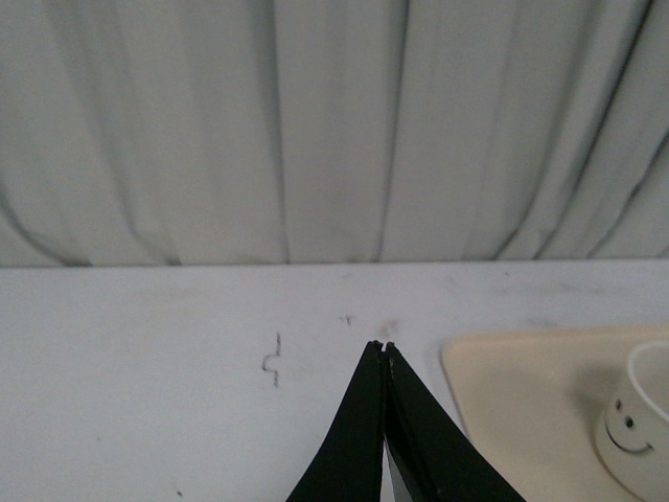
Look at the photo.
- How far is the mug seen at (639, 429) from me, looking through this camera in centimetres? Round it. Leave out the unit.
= 28
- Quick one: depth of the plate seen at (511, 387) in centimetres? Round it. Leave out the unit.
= 39
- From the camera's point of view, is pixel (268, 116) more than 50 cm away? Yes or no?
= No
